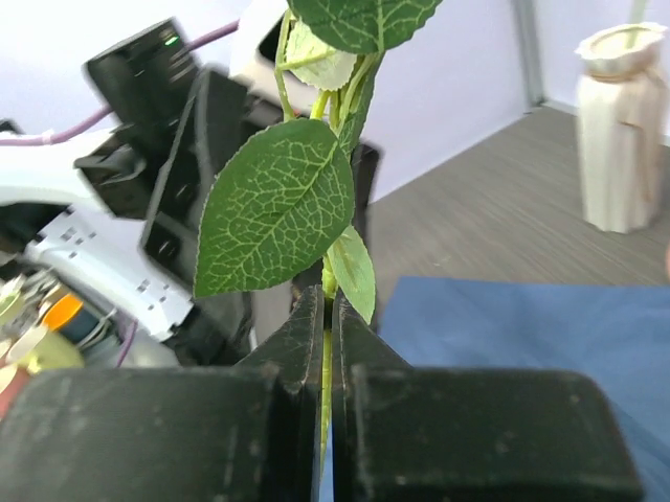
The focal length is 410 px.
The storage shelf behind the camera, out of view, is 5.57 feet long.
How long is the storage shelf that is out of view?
The storage shelf is 5.57 feet long.
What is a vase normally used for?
Holding flowers or stems
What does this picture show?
A black gripper holds an artificial leafy stem over a table with a blue cloth and a cream vase, with a robot arm to the left.
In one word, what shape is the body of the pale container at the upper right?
Cylindrical
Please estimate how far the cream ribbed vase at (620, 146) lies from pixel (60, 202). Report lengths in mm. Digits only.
590
